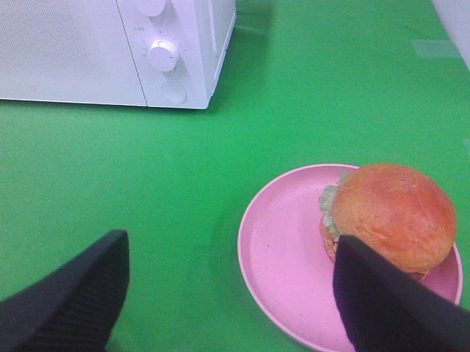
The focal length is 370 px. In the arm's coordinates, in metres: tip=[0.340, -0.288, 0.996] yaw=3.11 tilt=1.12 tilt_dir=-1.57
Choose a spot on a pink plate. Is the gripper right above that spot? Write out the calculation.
Pink plate: at (283, 264)
Spot straight below the gripper: below the picture
Offset right in the picture ≈ 0.040 m
Offset up in the picture ≈ 0.120 m
Picture right, in the arm's axes = (cos(yaw), sin(yaw)) = (cos(3.11), sin(3.11)) = (-1.000, 0.032)
Picture up, in the arm's axes = (-sin(yaw), cos(yaw)) = (-0.032, -1.000)
Move = offset right × picture right + offset up × picture up = 0.040 × (-1.000, 0.032) + 0.120 × (-0.032, -1.000) = (-0.044, -0.119) m
New position = tip + move = (0.340, -0.288) + (-0.044, -0.119) = (0.296, -0.407) m
Length of the move = √((-0.044)² + (-0.119)²) = 0.127 m
Lined up (within 0.02 m)? 0.127 ≥ 0.02, so no
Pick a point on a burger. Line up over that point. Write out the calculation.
Burger: at (389, 216)
Spot straight below the gripper: below the picture
Offset right in the picture ≈ 0.115 m
Offset up in the picture ≈ 0.104 m
Picture right, in the arm's axes = (cos(yaw), sin(yaw)) = (cos(3.11), sin(3.11)) = (-1.000, 0.032)
Picture up, in the arm's axes = (-sin(yaw), cos(yaw)) = (-0.032, -1.000)
Move = offset right × picture right + offset up × picture up = 0.115 × (-1.000, 0.032) + 0.104 × (-0.032, -1.000) = (-0.118, -0.100) m
New position = tip + move = (0.340, -0.288) + (-0.118, -0.100) = (0.222, -0.388) m
Length of the move = √((-0.118)² + (-0.100)²) = 0.155 m
Lined up before the move (within 0.02 m)? 0.155 ≥ 0.02, so no
